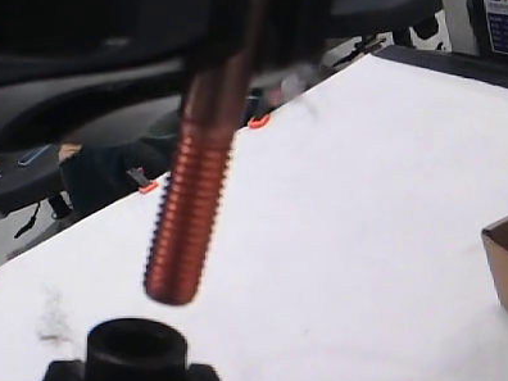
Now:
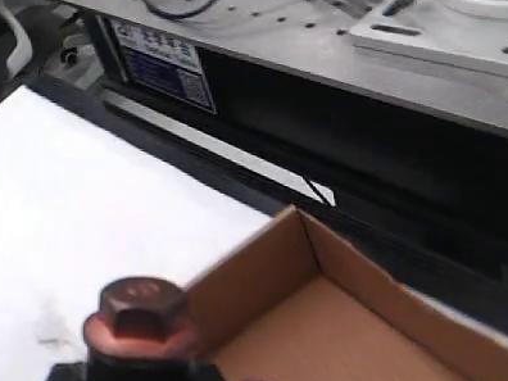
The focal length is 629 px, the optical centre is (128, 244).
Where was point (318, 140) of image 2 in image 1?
out of view
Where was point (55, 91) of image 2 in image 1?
[407, 56]
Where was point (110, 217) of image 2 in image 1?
[499, 142]
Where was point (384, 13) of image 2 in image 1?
out of view
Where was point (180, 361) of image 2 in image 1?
moved
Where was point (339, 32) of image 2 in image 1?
out of view
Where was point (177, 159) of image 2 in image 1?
out of view
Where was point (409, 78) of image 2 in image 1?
out of view
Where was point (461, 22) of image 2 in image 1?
out of view
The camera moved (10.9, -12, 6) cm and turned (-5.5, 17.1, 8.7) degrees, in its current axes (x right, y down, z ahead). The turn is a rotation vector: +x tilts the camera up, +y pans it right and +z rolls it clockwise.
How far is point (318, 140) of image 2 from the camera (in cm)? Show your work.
In image 1: out of view, so can't triangulate
Estimated depth: about 39.1 cm
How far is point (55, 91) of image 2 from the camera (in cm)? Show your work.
In image 1: (407, 56)
Lens distortion: small
Corrected for the turn = (407, 56) rotated by (5.5, -17.1, -8.7) degrees = (176, -20)
Disparity in x = 176 - 55 = 121 px
Pixels from centre = 176 - 128 = 48 px
Depth = (focal length * move right - pixels from centre * move ahead) / disparity = (629 * 10.9 - 48 * 6) / 121 = (6856.1 - 288) / 121 = 6568.1 / 121 = 54.3 cm
